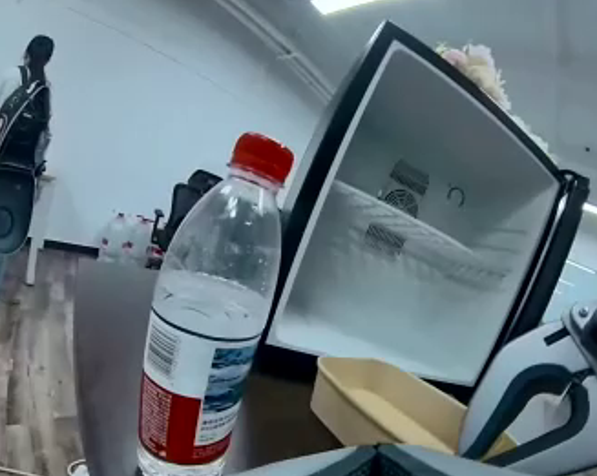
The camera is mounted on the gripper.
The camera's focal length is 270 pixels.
Estimate the camera's range to pixel [369, 310]. Round it. Answer: Somewhere near 56 cm.
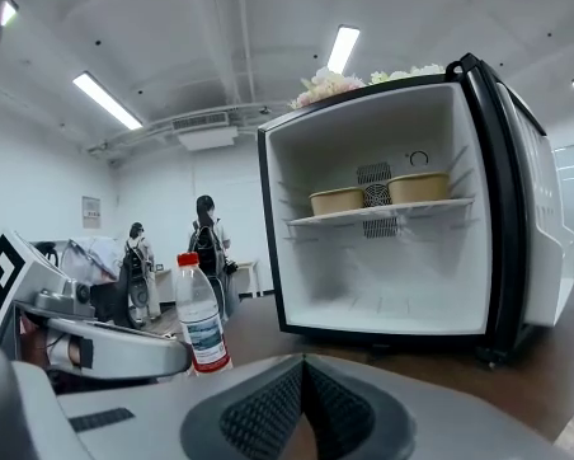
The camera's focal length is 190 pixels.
Estimate the camera's range to pixel [381, 212]. Round it. Answer: Somewhere near 35 cm.
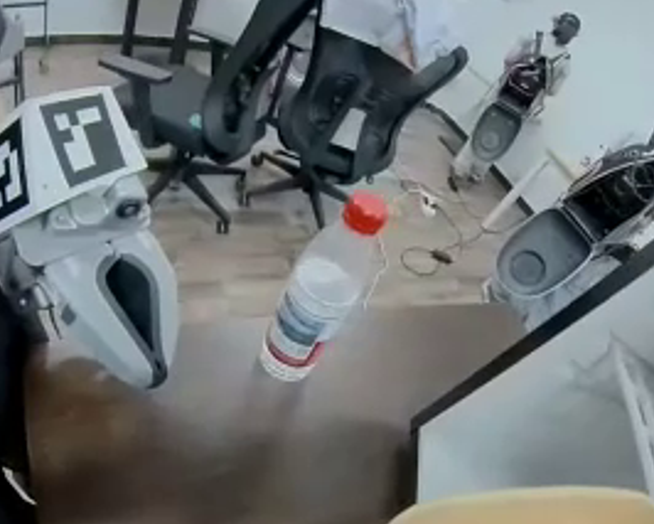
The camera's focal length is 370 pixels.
Estimate the camera's range to pixel [205, 271]. Round it. Answer: Somewhere near 151 cm.
